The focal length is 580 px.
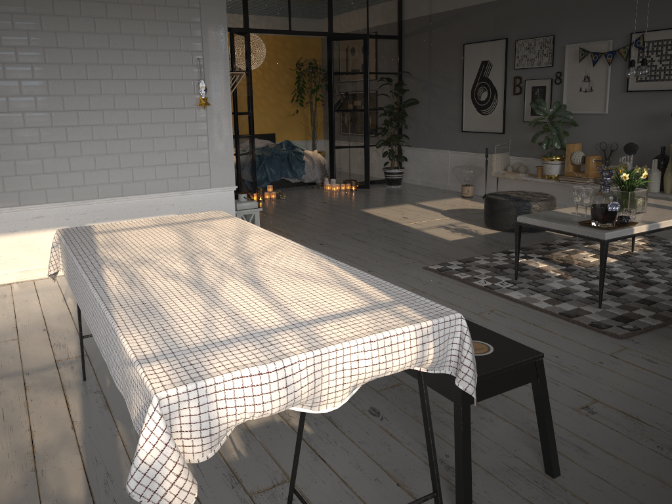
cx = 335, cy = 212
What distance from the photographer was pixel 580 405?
2.57 meters

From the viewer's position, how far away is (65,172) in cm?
464

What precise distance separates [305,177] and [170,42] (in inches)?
182

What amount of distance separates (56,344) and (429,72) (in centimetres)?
702

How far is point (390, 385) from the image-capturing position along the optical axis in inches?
110

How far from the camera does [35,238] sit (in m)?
4.61

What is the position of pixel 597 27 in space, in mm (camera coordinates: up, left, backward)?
(2048, -2904, -6448)

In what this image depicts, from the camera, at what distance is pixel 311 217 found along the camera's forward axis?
6.92m

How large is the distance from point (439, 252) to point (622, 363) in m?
2.32

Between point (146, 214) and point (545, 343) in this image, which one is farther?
point (146, 214)

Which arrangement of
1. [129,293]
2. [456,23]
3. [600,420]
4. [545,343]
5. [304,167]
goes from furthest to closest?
[304,167] > [456,23] > [545,343] > [600,420] > [129,293]

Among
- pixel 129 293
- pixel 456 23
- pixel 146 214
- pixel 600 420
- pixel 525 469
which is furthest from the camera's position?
pixel 456 23

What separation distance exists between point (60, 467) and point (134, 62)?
3.43 metres

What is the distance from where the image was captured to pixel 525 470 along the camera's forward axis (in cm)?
213

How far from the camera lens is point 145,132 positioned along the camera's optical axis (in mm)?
4895

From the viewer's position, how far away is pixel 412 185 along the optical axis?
370 inches

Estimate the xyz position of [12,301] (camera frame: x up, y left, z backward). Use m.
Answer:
(-0.63, 2.30, -4.11)

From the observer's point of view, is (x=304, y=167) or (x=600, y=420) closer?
(x=600, y=420)

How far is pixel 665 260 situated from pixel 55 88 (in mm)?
5053

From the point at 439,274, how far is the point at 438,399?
6.45ft

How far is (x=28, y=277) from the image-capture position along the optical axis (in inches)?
182

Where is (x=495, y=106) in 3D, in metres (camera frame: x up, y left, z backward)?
(1.43, -2.15, -7.84)

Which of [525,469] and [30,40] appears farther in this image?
[30,40]
